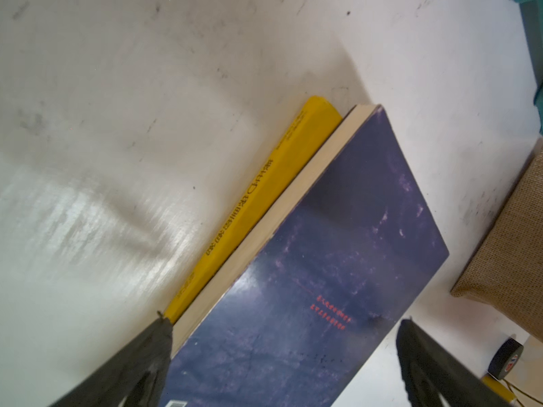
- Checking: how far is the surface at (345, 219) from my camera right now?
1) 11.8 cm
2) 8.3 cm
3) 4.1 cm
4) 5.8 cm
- 1
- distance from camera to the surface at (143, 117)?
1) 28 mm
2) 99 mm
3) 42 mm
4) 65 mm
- 2
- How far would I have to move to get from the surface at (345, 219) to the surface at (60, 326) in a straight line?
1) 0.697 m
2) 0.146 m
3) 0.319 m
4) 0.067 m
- 2
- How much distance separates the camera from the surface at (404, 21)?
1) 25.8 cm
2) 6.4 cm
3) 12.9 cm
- 3
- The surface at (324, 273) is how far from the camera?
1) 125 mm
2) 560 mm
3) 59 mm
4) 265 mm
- 1
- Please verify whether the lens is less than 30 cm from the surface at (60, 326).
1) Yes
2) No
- 1
